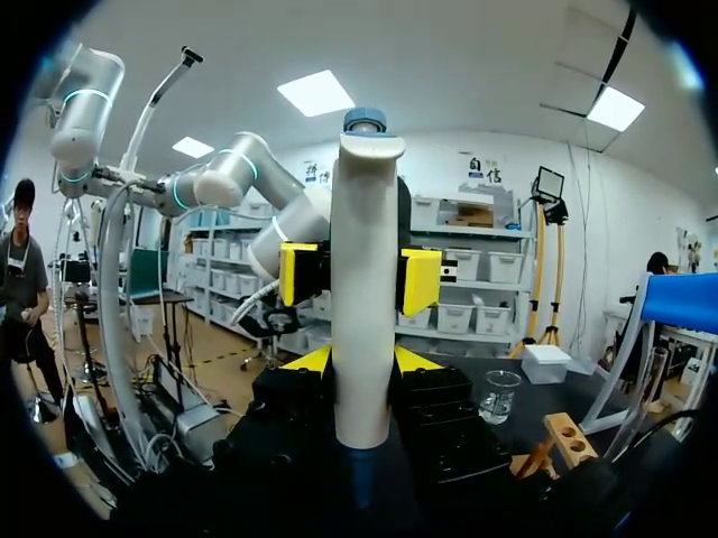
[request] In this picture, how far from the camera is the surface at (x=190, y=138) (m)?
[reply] 2.44 m.
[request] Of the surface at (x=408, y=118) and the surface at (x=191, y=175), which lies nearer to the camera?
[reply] The surface at (x=191, y=175).
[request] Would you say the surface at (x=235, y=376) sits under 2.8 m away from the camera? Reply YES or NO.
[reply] YES.
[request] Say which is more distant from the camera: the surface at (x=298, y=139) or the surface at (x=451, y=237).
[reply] The surface at (x=298, y=139).
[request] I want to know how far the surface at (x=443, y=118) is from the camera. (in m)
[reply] 2.10 m.
